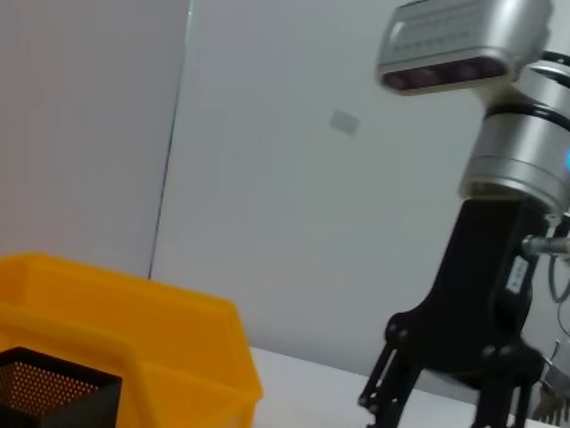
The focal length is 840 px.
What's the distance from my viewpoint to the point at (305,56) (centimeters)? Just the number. 92.6
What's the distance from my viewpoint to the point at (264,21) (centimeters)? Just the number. 93.2
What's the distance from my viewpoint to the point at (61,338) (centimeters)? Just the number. 51.7
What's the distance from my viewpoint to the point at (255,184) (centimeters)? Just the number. 95.5
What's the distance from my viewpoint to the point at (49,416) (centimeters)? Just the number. 41.0
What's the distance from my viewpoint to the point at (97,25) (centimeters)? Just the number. 77.6
